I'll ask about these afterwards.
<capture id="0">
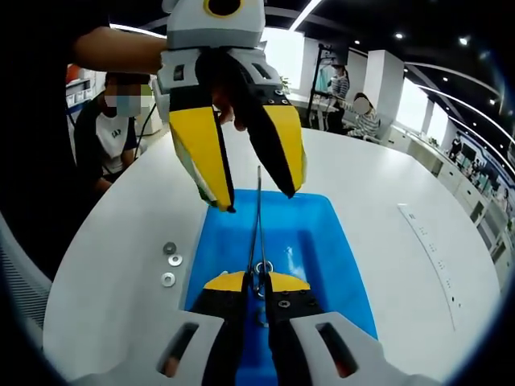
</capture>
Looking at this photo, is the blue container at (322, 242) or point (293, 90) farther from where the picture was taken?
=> point (293, 90)
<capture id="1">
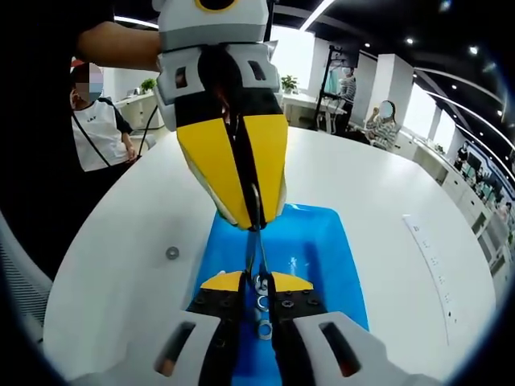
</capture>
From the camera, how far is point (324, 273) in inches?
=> ~6.1 inches
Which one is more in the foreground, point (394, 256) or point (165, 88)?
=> point (165, 88)
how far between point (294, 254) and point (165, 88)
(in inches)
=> ~7.5 inches
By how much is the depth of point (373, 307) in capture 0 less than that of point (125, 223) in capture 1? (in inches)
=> 2.4 inches
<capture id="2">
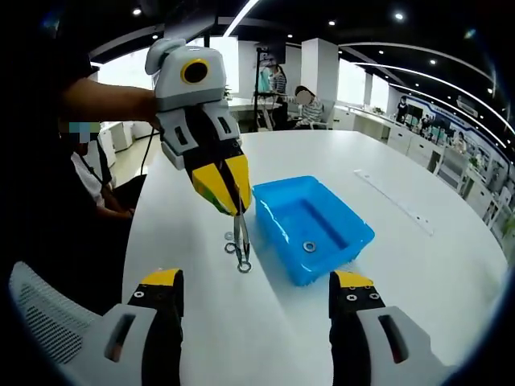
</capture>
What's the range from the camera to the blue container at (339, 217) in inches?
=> ~9.8 inches
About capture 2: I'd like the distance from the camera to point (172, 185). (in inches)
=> ~14.5 inches
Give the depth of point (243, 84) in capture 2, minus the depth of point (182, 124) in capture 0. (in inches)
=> 136.4 inches
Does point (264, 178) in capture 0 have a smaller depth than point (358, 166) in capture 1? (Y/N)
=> Y
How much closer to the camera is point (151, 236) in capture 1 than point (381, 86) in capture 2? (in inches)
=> 139.1 inches
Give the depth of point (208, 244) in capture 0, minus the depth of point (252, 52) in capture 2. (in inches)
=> -116.1 inches
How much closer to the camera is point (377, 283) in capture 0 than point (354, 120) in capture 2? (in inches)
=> 91.3 inches
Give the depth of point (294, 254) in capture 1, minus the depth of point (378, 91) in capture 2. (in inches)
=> -142.5 inches
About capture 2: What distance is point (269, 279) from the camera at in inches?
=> ~7.8 inches
